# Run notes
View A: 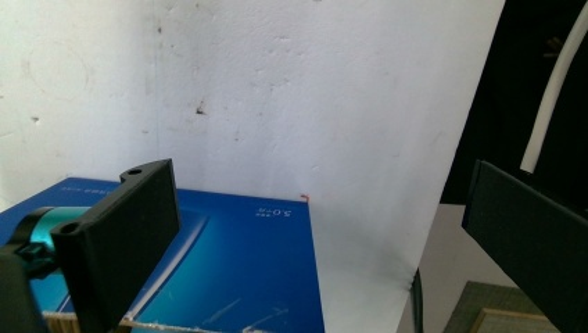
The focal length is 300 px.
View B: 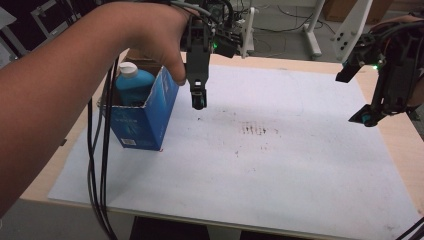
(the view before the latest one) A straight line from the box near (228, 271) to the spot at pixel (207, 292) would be 22mm long.
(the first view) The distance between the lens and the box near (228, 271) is 204mm.
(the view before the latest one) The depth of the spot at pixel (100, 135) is 289mm.
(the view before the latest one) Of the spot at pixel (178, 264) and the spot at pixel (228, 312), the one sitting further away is the spot at pixel (178, 264).
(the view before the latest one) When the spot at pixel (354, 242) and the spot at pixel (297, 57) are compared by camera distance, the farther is the spot at pixel (354, 242).
